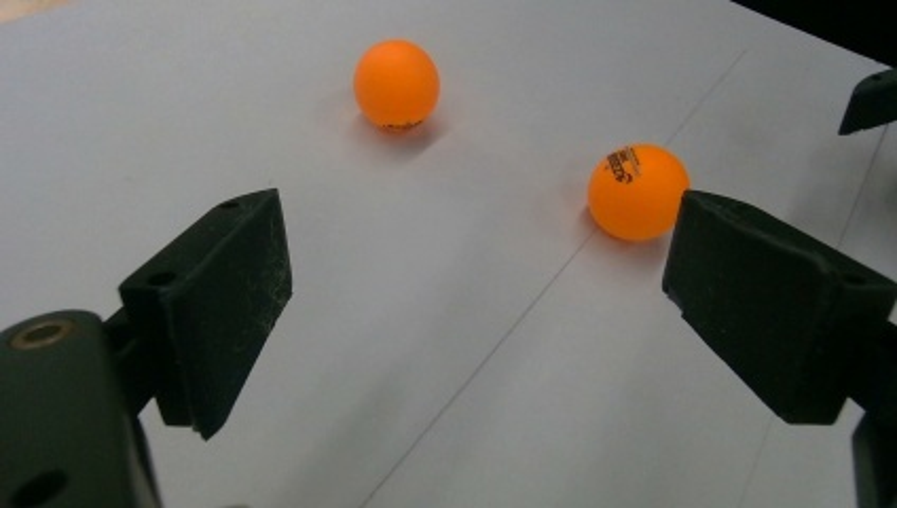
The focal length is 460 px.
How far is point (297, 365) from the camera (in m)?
0.157
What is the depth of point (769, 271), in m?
0.073
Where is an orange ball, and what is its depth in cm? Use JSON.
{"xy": [639, 176], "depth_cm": 17.7}
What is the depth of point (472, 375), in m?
0.162
